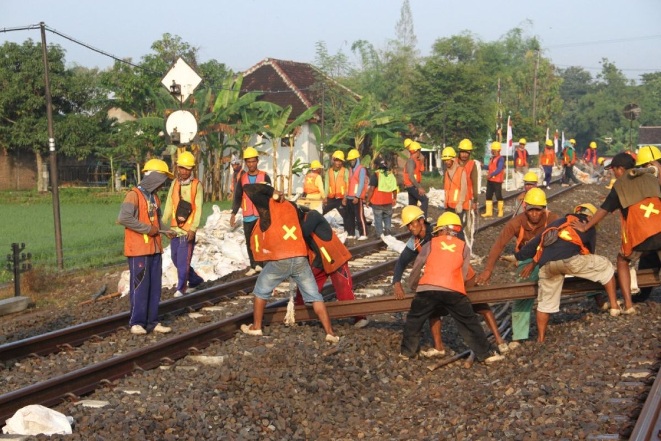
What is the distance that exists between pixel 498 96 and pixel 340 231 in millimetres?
23076

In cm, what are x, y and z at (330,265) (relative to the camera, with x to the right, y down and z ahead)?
(0, 51, 853)

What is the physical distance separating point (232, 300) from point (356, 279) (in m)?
2.08

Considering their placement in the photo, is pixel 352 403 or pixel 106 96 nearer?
pixel 352 403

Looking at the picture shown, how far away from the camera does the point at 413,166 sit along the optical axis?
15703mm

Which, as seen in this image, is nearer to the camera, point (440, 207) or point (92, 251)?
point (92, 251)

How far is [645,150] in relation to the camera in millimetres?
9328

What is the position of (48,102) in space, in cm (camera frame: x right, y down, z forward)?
(-557, -232, 1505)

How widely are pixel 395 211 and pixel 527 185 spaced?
11.3 m

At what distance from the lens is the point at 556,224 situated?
26.4ft

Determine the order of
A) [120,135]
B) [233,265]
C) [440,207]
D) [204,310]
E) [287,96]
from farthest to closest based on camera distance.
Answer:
1. [287,96]
2. [120,135]
3. [440,207]
4. [233,265]
5. [204,310]

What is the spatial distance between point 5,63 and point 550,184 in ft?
87.0

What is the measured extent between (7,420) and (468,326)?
4266mm

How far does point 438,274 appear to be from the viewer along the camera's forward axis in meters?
7.47

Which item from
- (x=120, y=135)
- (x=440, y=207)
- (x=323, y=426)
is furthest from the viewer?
(x=120, y=135)

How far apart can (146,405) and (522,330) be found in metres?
4.16

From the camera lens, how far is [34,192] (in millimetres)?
36969

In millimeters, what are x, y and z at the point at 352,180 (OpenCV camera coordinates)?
(463, -849, 16234)

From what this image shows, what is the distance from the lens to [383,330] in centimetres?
884

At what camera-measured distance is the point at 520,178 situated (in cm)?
2933

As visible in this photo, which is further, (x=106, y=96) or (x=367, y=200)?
(x=106, y=96)

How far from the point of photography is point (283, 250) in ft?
26.6

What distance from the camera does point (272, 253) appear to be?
26.7 feet
